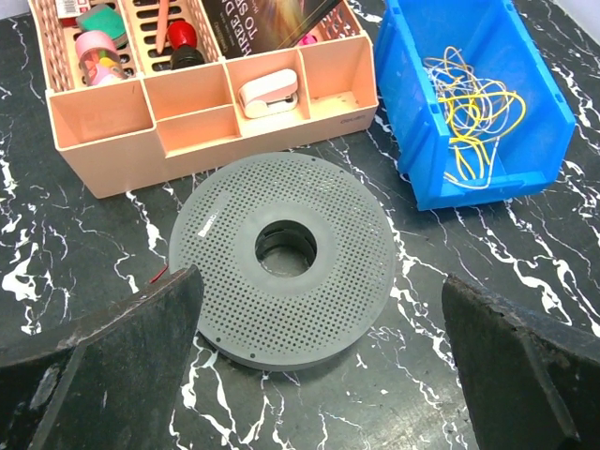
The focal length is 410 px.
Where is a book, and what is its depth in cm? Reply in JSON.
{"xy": [257, 25], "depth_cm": 44.2}
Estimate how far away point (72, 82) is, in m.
0.464
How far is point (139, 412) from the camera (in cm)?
10.1
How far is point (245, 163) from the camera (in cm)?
38.6
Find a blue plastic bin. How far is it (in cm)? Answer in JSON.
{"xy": [477, 25], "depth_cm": 50.5}
